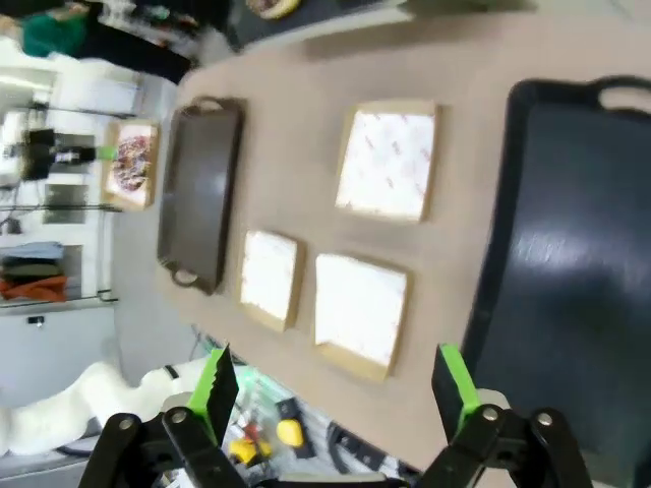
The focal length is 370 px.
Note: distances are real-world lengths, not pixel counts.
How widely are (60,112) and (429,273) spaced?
13.250ft

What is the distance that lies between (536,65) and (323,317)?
0.422 meters

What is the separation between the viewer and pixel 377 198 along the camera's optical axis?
0.468 meters

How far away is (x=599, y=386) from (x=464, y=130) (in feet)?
1.051

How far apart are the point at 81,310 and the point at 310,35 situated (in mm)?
4019

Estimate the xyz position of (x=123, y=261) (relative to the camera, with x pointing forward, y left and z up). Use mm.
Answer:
(3396, 2125, -99)

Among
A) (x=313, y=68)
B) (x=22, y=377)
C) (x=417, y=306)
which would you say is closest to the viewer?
(x=417, y=306)

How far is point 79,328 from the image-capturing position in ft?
11.057

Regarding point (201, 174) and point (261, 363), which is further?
point (201, 174)

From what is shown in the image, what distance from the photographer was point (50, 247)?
3.047 metres

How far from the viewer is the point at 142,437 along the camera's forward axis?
8.5 cm

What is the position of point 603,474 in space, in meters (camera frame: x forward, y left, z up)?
(0.267, -0.297, -0.242)

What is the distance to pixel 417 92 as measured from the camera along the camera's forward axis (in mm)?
423

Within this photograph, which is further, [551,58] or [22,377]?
[22,377]

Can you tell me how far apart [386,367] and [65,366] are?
14.020 ft

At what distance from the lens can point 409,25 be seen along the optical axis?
42.2cm

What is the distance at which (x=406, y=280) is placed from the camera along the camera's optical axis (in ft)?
1.436

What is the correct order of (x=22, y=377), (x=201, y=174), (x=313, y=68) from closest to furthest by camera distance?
(x=313, y=68)
(x=201, y=174)
(x=22, y=377)

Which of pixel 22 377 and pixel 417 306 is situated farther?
pixel 22 377

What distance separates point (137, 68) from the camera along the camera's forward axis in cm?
221.9

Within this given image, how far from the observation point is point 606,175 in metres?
0.287

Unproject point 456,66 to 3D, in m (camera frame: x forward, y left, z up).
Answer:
(0.387, -0.151, 0.222)

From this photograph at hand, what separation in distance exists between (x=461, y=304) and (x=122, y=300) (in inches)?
152.22
